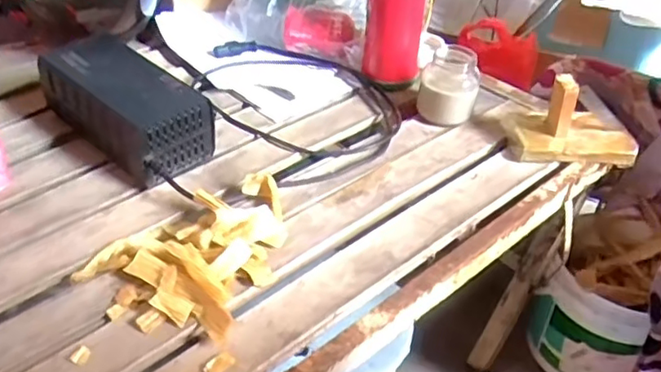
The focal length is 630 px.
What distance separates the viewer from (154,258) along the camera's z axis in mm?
613

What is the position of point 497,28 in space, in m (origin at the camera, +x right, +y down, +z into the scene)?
(0.316, -0.299, 1.195)

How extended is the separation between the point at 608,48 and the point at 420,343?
27.11 inches

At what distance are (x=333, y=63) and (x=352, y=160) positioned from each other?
0.694 ft

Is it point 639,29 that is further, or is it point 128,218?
point 639,29

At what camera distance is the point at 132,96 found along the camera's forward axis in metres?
0.707

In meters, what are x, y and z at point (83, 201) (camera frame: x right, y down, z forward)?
(-0.276, 0.018, 0.703)

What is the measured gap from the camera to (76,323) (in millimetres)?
575

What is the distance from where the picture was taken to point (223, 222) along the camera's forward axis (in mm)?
648

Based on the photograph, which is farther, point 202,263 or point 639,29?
point 639,29

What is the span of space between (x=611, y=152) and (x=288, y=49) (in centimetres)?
47.2

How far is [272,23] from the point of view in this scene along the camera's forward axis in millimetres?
924

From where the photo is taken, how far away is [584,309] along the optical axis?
89.7cm

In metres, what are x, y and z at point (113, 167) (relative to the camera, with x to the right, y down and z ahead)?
(-0.257, -0.022, 0.746)

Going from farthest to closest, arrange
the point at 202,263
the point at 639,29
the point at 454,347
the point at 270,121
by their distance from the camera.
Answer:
the point at 639,29
the point at 454,347
the point at 270,121
the point at 202,263

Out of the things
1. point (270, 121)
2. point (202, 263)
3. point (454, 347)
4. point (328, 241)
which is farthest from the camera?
point (454, 347)

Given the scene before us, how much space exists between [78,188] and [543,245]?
2.144 ft

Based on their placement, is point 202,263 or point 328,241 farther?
point 328,241

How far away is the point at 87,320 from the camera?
0.577 m

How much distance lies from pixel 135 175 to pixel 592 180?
0.566 metres

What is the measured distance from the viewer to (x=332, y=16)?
901 millimetres

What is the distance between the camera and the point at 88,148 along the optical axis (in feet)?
2.520

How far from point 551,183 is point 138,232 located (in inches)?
18.97
